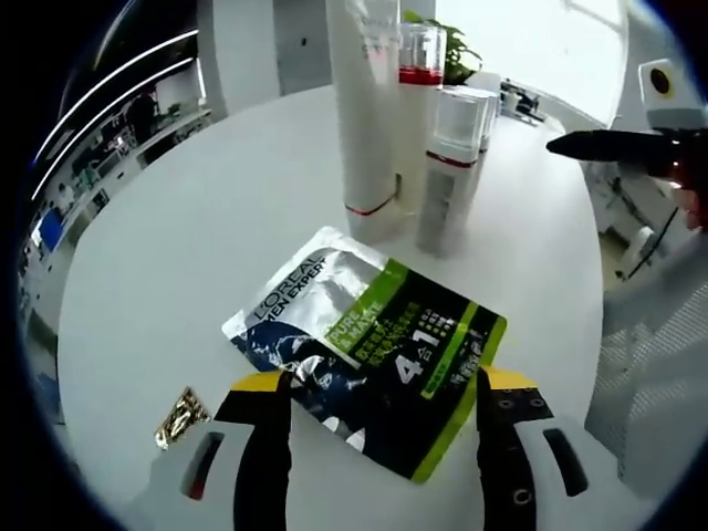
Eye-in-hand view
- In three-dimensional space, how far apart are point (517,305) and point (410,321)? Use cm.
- I'd say 8.4 centimeters.
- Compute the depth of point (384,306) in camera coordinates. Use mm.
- It's about 148 millimeters away.
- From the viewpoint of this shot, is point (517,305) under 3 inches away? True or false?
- false
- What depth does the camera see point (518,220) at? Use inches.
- Looks like 8.4 inches.
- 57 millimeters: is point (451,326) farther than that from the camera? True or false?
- true
